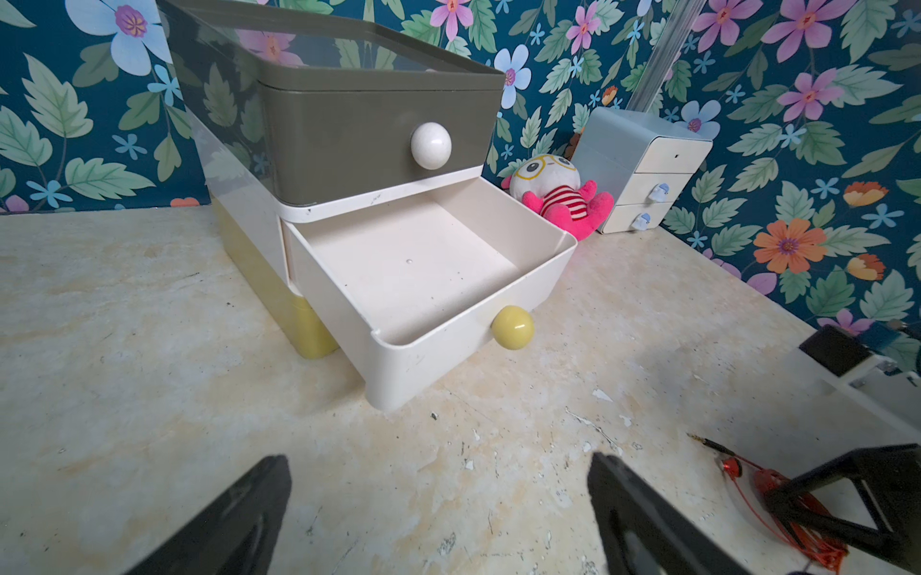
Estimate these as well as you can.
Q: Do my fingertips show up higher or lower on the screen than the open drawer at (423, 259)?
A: Lower.
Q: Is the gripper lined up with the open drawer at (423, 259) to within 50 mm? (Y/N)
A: Y.
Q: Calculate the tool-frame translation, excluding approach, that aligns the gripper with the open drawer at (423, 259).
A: 21 mm to the left, then 24 mm down.
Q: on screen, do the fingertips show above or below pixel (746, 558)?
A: Above.
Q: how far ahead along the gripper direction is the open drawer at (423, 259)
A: 216 mm.
